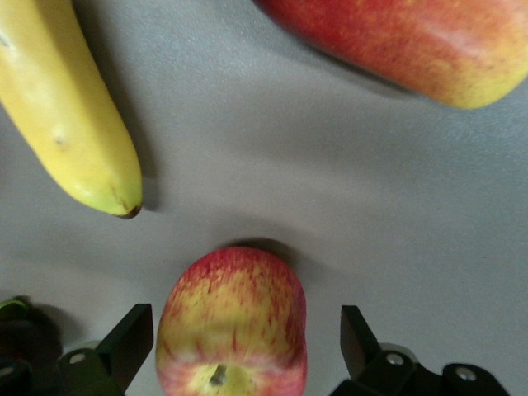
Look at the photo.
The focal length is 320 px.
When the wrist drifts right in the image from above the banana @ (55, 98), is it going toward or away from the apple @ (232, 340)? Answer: Toward.
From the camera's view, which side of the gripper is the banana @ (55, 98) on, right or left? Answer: Left.
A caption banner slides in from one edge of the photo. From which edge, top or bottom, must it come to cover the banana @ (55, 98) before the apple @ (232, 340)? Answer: Top.
